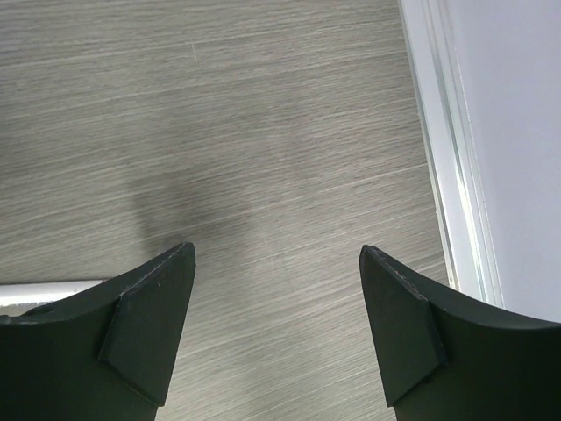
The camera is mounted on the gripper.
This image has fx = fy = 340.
Depth of the point at (57,169) from the viewer? No need to be exact. Write numbers in words.
two hundred twenty-three millimetres
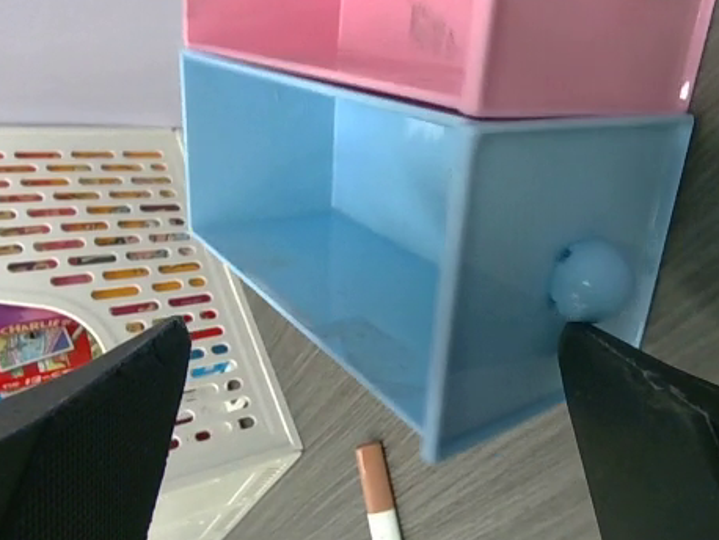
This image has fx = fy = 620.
Depth of the point at (470,121) from the viewer? No need to be exact. Write numbers in words.
one hundred four millimetres
